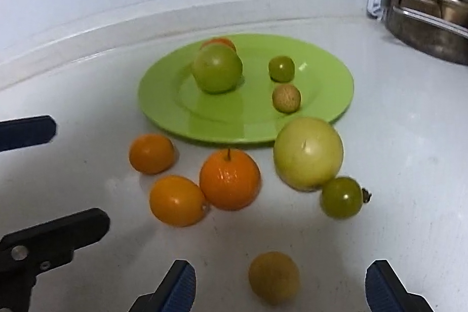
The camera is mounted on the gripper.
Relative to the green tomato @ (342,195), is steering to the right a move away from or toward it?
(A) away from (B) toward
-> (B)
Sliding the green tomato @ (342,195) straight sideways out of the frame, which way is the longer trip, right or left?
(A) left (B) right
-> (A)
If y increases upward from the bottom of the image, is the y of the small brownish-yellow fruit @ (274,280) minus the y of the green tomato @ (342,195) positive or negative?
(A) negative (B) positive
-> (A)
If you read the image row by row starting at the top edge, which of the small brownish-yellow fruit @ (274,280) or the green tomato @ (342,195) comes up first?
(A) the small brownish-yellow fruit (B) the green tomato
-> (B)
